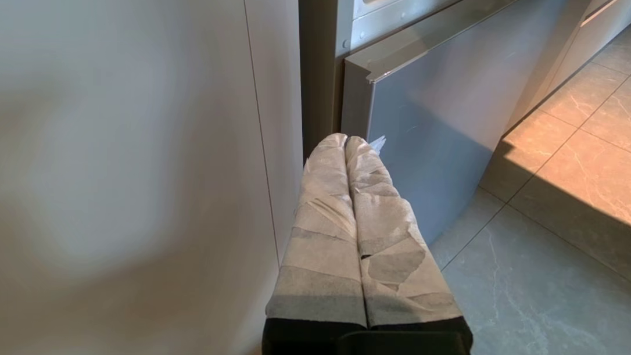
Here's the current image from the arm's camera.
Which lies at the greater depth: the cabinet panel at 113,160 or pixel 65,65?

The cabinet panel at 113,160

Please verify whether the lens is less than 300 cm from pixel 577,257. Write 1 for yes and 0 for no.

1

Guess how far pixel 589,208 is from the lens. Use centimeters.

Around 129.8 cm

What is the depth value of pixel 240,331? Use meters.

Around 0.755 m

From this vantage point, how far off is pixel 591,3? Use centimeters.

Around 122.5 cm

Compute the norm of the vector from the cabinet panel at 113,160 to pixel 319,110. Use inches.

Around 10.7 in

